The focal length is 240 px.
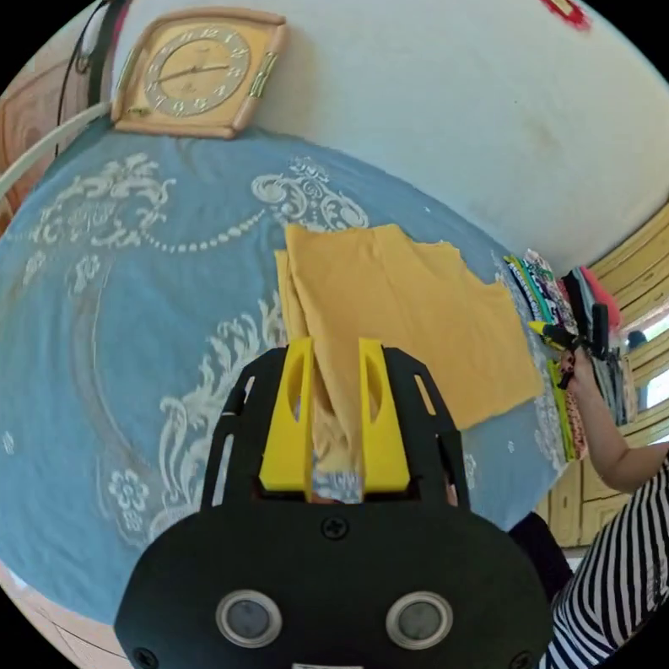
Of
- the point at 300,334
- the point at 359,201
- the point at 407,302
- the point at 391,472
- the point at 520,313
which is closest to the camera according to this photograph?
the point at 391,472

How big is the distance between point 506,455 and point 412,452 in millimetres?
544

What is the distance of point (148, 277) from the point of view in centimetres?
26.0

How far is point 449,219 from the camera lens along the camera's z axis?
0.794 m

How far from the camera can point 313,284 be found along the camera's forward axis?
351 mm

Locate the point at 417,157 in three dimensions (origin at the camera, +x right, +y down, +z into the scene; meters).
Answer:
(0.297, -0.647, 0.699)

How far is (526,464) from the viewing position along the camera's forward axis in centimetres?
42.4

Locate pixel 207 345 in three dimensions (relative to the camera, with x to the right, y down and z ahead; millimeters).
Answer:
(-153, 12, 262)

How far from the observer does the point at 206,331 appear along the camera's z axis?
26.8 centimetres

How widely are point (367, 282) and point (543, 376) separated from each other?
78.3cm

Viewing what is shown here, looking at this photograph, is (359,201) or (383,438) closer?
(383,438)

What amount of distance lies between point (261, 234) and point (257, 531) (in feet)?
1.350

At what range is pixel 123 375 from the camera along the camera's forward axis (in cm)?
20.0

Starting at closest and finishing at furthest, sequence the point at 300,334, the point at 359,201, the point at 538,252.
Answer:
the point at 300,334
the point at 359,201
the point at 538,252

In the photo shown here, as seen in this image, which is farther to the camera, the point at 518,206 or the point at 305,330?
the point at 518,206

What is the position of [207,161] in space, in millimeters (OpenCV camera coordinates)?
(-284, -392, 408)

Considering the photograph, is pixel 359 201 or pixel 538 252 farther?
pixel 538 252

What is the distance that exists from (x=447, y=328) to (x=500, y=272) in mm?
651

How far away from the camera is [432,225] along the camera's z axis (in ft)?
2.247

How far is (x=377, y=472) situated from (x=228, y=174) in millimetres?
575

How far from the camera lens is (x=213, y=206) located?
1.186ft

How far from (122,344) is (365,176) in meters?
0.750

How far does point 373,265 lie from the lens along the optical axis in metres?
0.436
